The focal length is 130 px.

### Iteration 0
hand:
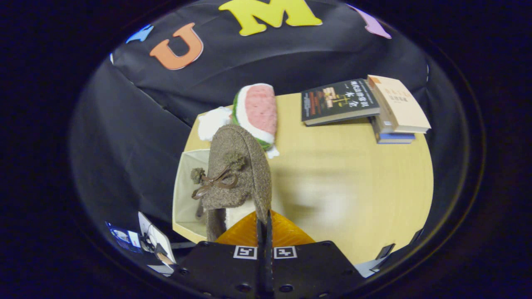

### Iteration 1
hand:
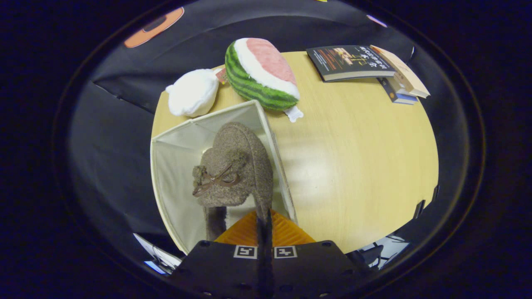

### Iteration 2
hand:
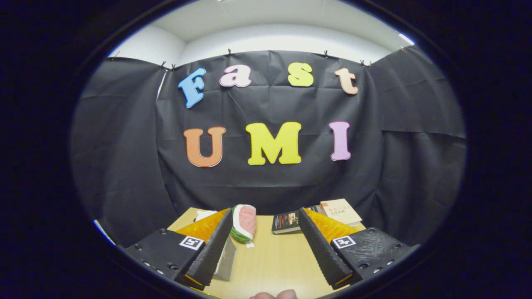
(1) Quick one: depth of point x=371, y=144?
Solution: About 81.6 centimetres
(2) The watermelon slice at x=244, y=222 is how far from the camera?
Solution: About 54.9 centimetres
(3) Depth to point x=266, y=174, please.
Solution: About 88.5 centimetres
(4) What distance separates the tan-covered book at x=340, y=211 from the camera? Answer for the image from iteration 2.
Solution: About 56.9 centimetres
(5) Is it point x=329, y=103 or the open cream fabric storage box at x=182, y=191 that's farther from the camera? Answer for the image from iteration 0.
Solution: Point x=329, y=103
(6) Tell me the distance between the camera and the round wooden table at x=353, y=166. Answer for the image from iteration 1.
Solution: About 26.7 centimetres
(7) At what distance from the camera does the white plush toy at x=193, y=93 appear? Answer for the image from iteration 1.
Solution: About 25.2 centimetres
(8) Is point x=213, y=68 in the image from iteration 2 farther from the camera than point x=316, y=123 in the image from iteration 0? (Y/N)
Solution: Y
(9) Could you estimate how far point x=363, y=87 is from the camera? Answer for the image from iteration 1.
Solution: About 31.2 centimetres
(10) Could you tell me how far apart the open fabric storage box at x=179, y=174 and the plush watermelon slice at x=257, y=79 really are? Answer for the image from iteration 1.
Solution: About 24.1 centimetres
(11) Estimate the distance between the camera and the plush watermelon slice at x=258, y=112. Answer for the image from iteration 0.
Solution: About 39.9 centimetres
